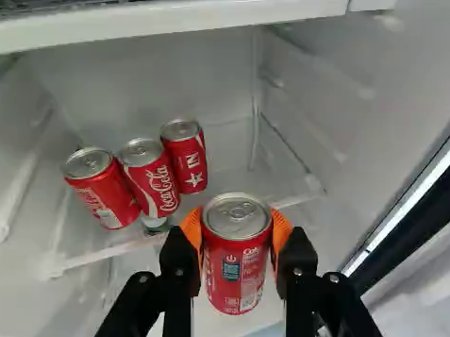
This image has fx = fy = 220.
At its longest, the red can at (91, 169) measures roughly 0.11 meters.
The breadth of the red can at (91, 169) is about 0.05 meters.
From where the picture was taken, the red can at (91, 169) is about 0.25 meters away.
